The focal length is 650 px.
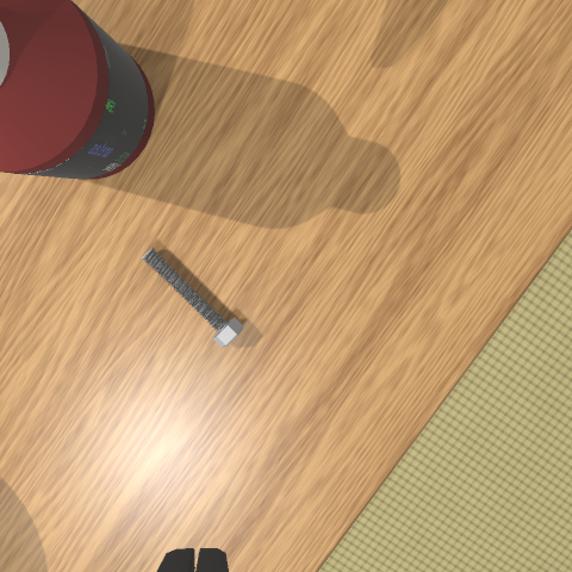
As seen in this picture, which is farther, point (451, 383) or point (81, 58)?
point (451, 383)

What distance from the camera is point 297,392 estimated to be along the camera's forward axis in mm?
309

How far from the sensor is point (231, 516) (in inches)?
12.49

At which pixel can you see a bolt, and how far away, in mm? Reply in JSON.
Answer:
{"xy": [196, 300], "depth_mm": 293}

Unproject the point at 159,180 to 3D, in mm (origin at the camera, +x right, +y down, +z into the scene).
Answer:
(-58, -48, 295)

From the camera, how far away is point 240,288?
0.30 metres

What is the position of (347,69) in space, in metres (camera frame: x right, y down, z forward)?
(0.027, -0.095, 0.289)

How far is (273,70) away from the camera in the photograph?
0.29 meters

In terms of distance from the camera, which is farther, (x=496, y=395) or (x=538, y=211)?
(x=496, y=395)

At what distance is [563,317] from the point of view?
106.6cm

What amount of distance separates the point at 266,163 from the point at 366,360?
103 mm

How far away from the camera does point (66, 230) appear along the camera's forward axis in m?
0.30

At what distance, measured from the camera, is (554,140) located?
0.963ft

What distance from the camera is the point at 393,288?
0.30 meters

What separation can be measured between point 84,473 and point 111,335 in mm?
71

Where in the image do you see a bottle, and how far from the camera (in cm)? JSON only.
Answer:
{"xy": [32, 80], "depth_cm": 18.3}

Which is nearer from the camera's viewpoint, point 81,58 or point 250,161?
point 81,58

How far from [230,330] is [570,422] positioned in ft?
3.16

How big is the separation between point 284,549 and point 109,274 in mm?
161
